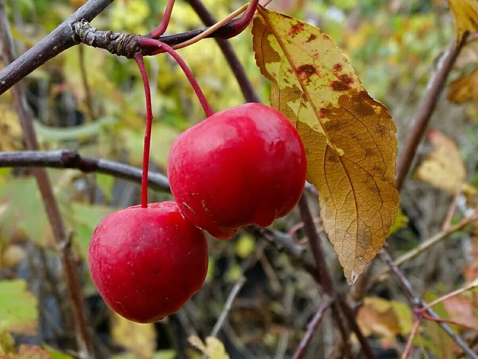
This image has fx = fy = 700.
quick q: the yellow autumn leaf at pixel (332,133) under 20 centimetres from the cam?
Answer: Yes
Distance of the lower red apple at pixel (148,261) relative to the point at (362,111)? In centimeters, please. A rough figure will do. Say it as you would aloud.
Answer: Six centimetres
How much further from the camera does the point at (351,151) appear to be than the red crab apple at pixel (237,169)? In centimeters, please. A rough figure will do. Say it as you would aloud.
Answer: Two centimetres
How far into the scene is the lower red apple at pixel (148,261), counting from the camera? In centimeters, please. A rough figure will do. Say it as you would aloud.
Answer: Fifteen centimetres
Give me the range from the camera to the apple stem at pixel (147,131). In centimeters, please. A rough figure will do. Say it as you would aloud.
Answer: Fifteen centimetres
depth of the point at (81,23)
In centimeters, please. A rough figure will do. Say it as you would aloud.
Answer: Fourteen centimetres
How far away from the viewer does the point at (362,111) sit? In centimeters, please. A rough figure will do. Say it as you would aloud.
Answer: Fifteen centimetres
